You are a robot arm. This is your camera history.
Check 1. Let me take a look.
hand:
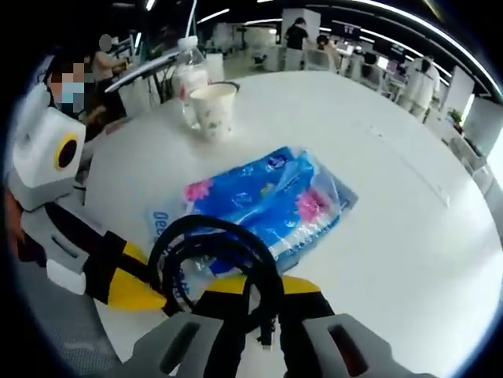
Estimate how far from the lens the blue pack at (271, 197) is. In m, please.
Approximately 0.144 m.
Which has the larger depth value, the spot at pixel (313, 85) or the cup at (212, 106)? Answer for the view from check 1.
The spot at pixel (313, 85).
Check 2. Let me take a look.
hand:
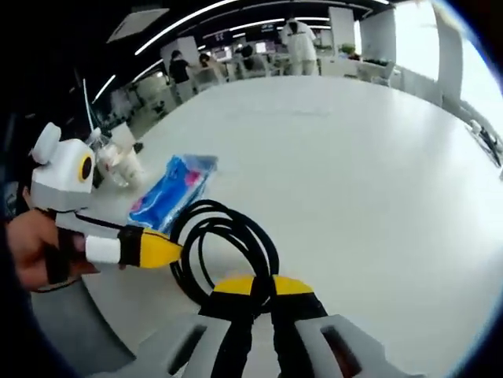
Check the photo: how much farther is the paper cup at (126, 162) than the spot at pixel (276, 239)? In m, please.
Approximately 0.081 m.
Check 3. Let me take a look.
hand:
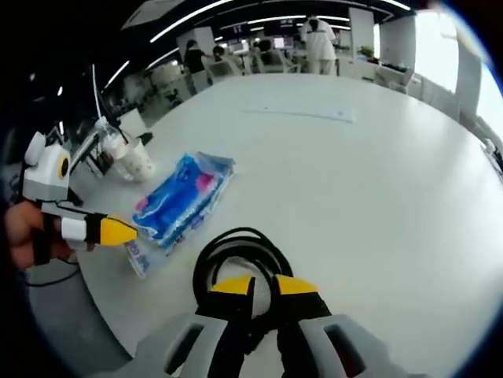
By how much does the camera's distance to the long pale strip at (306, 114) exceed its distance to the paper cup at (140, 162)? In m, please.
Approximately 0.091 m.
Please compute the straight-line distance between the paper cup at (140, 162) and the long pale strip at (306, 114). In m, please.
Approximately 0.393 m.
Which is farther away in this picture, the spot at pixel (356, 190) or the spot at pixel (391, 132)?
The spot at pixel (391, 132).
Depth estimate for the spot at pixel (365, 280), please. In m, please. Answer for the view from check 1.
Approximately 0.130 m.
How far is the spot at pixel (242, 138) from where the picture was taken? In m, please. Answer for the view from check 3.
Approximately 0.328 m.
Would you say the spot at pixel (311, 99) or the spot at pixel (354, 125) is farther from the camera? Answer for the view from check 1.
The spot at pixel (311, 99).
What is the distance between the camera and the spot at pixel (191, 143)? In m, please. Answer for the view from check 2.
Approximately 0.380 m.
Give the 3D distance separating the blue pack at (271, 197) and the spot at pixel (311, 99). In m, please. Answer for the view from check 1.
Approximately 0.373 m.
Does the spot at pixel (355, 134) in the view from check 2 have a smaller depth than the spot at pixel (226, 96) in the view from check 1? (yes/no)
No.
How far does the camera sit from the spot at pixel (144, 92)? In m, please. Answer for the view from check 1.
Approximately 1.041 m.
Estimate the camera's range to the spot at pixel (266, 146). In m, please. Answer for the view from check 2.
Approximately 0.303 m.
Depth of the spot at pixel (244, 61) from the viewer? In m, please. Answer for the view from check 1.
Approximately 3.377 m.
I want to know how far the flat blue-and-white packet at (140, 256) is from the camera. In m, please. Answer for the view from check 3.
Approximately 0.176 m.
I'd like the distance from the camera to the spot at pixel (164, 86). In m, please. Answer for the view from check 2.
Approximately 3.112 m.
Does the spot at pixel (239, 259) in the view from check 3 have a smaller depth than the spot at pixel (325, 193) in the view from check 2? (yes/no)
Yes.
